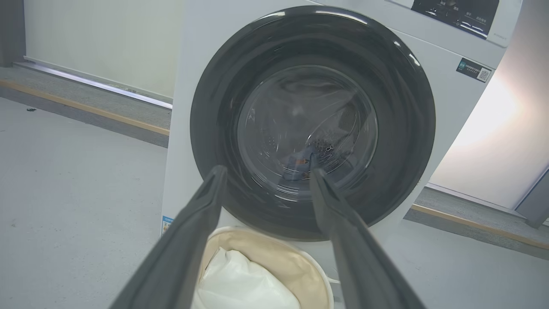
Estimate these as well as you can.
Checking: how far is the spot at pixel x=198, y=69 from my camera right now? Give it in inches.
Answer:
Roughly 16.1 inches from the viewpoint.
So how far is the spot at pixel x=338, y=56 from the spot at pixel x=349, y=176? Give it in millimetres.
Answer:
Somewhere around 268 millimetres.
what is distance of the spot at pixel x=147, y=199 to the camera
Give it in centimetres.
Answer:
Its depth is about 84.9 centimetres.
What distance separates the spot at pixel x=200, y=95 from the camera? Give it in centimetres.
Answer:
Around 40.9 centimetres.
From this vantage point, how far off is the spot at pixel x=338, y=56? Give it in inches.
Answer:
Approximately 15.1 inches.
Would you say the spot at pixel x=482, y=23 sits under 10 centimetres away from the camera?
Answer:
No.
